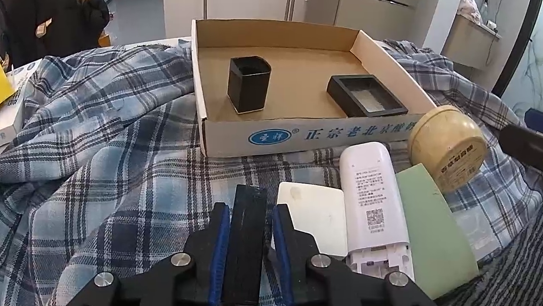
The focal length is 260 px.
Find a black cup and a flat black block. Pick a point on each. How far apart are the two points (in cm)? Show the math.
Black cup: pixel (248, 90), depth ≈ 21.3 cm
Flat black block: pixel (246, 239), depth ≈ 11.9 cm
Difference across the image ≈ 9.1 cm
Depth difference = 21.3 − 11.9 = 9.4 cm
Distance = √(difference across the image² + depth difference²) = √(9.1² + 9.4²) = 13.1 cm
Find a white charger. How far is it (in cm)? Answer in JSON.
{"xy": [313, 216], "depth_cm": 14.7}
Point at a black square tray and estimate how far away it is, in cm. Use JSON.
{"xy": [366, 95], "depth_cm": 27.1}
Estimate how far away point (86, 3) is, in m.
0.937
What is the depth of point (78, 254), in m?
0.112
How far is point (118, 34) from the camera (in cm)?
212.7
